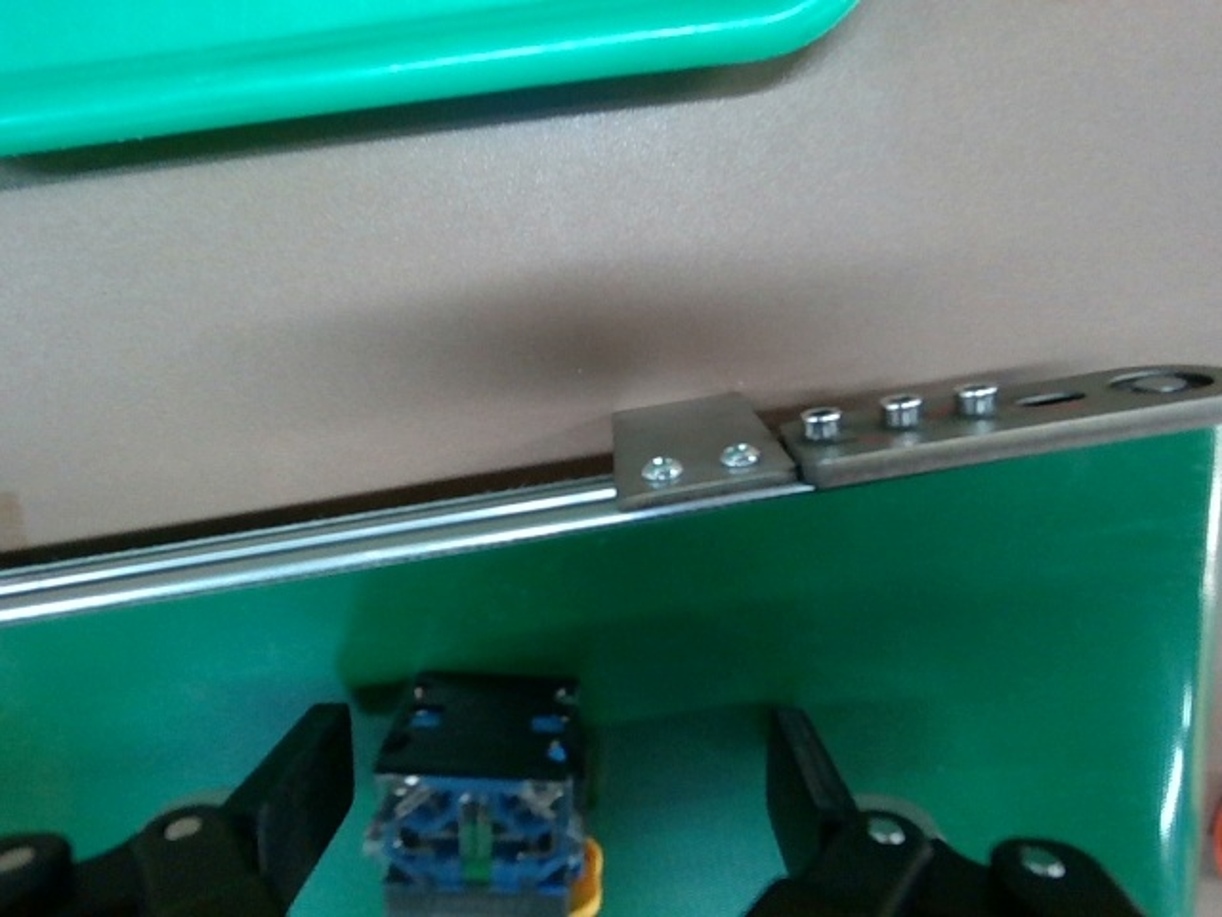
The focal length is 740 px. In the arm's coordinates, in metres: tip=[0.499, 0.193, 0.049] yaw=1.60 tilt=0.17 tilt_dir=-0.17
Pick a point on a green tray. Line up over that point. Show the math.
Green tray: at (125, 67)
Spot straight below the gripper: (567, 730)
Error right in the image ≈ -0.101 m
Error up in the image ≈ 0.144 m
Image right, in the arm's axes = (cos(yaw), sin(yaw)) = (cos(1.60), sin(1.60)) = (-0.029, 1.000)
Image up, in the arm's axes = (-sin(yaw), cos(yaw)) = (-1.000, -0.029)
Move = error right · image right + error up · image up = -0.101 · (-0.029, 1.000) + 0.144 · (-1.000, -0.029) = (-0.141, -0.105) m
Goal = tip + move = (0.499, 0.193) + (-0.141, -0.105) = (0.358, 0.088) m
Length of the move = √((-0.141)² + (-0.105)²) = 0.176 m
Lined up already (within 0.02 m)? 0.176 ≥ 0.02, so no
